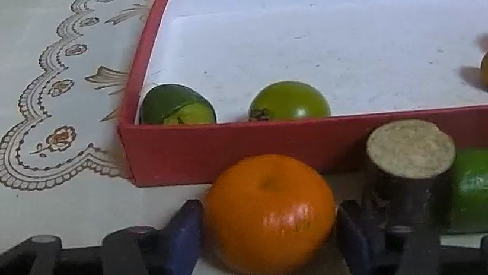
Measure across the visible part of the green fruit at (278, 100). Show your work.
Real span ≈ 3.2 cm
Opposite edges: (252, 100), (326, 100)
Span in the image = 326 − 252 = 74 px
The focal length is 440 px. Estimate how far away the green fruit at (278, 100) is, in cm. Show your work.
Depth = focal length × real span ÷ span in the image = 440 × 3.2 ÷ 74 = 19.0 cm
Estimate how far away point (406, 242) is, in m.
0.096
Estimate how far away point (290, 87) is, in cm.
18.8
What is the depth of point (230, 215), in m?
0.133
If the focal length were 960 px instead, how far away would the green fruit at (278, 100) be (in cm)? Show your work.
Depth = focal length × real span ÷ span in the image = 960 × 3.2 ÷ 74 = 41.5 cm
